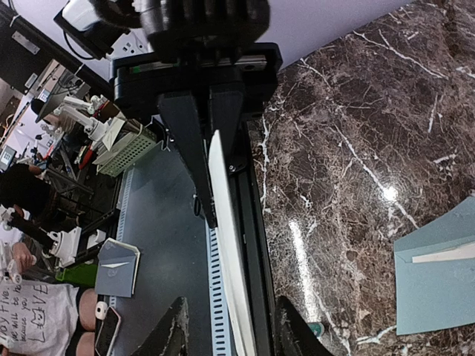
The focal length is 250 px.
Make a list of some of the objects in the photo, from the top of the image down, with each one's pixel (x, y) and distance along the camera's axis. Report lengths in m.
1. green plastic basket: [132, 147]; 0.813 m
2. gray envelope: [116, 276]; 0.618 m
3. smartphone: [108, 331]; 0.535 m

